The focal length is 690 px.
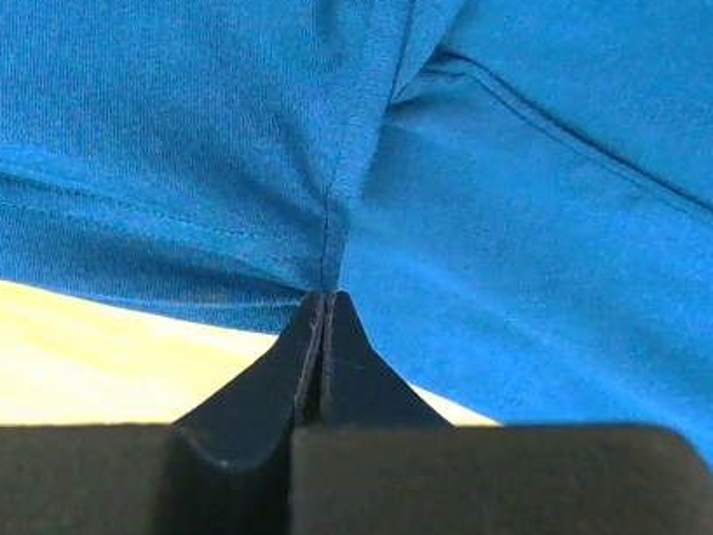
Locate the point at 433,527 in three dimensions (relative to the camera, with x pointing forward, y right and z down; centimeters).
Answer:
(3.2, 0.3, 1.2)

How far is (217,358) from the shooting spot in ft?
0.839

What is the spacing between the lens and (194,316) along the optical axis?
0.168 meters

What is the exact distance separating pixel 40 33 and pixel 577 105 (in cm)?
12.4

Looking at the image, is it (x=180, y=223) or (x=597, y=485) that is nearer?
(x=597, y=485)

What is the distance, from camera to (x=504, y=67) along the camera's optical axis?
15.5 cm

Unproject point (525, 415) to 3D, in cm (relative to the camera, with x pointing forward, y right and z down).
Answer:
(23.3, 5.7, 4.9)

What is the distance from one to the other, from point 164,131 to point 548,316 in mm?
119

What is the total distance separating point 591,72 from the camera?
15.2 cm

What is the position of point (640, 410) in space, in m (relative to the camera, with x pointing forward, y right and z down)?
(0.218, 0.089, 0.045)

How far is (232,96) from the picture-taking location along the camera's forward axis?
15.2 centimetres

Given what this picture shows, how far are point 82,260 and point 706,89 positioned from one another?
0.151 metres

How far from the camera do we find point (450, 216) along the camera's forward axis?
0.186m

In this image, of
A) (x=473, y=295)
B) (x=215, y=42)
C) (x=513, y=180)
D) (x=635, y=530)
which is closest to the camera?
(x=635, y=530)

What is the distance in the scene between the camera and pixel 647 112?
0.156 m

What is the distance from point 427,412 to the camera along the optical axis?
85 mm

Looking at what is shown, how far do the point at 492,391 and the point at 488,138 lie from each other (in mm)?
98

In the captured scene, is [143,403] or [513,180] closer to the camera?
[513,180]

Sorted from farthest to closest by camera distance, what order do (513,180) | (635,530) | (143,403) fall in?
(143,403) > (513,180) > (635,530)

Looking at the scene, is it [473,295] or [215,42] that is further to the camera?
[473,295]

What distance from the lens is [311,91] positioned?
152 mm

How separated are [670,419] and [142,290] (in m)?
0.163
